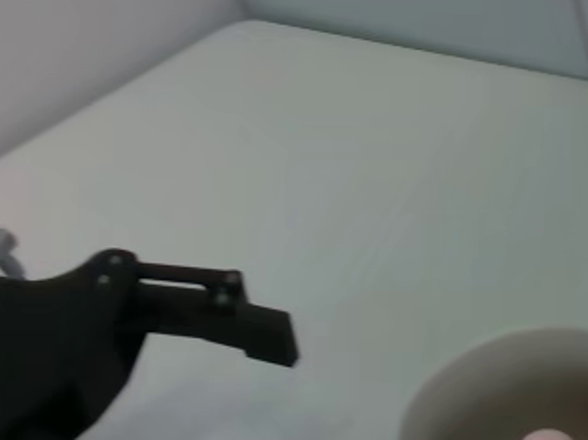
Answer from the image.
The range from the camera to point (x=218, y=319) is 39 centimeters.
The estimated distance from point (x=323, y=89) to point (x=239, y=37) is 17 centimeters.
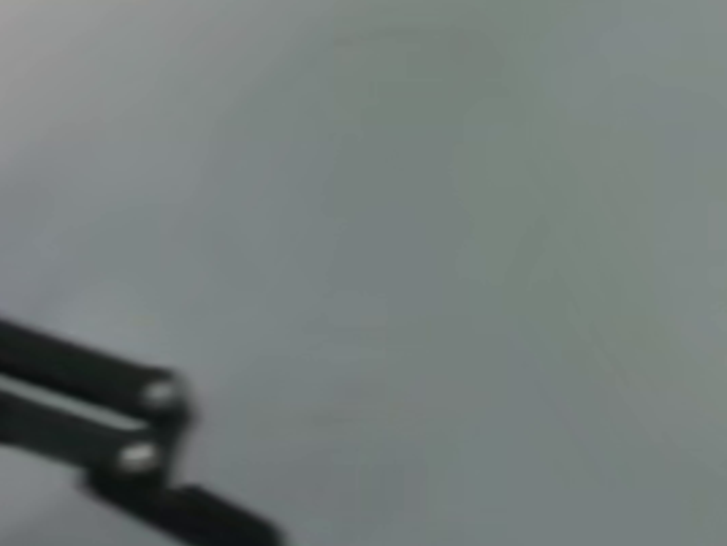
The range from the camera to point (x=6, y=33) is 43 centimeters.
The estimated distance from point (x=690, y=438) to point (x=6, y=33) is 20 centimeters.
